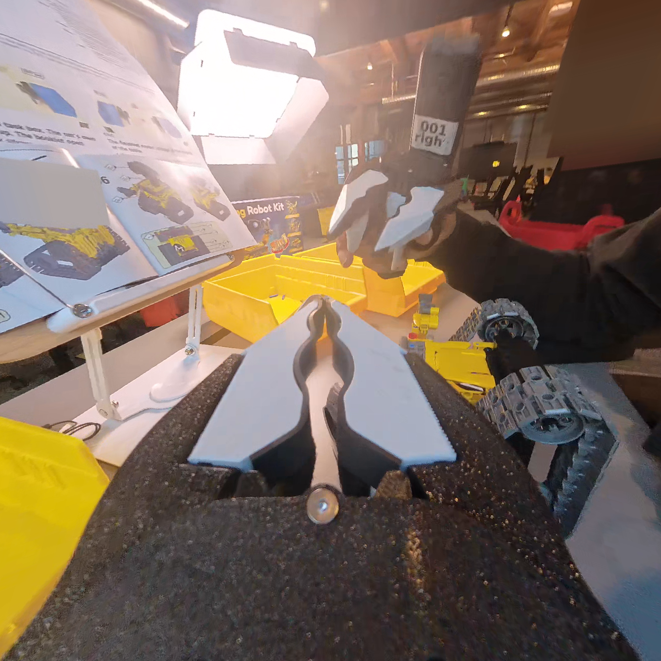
1. Which one is more distant from the lens: the tracked toy vehicle at x=530, y=397 or pixel x=360, y=240?
Pixel x=360, y=240.
2. What distance is pixel x=371, y=164 from the camera at, in inches?
10.2 inches.
3. Depth estimate for pixel x=521, y=377, please. (Unit: inches)
6.7 inches.
4. is pixel x=34, y=319 more distant from the lens than pixel x=191, y=233
Write 1 for yes and 0 for no.
0
5. Which is at a greater distance from the camera, pixel x=140, y=298 or pixel x=320, y=240?
Pixel x=320, y=240.
6. How far off is the tracked toy vehicle at x=530, y=397 from pixel x=140, y=298, in inches?
12.3 inches.
7. Give an estimate of the distance between pixel x=320, y=240 and pixel x=191, y=233. (Unit: inches)
31.1 inches.
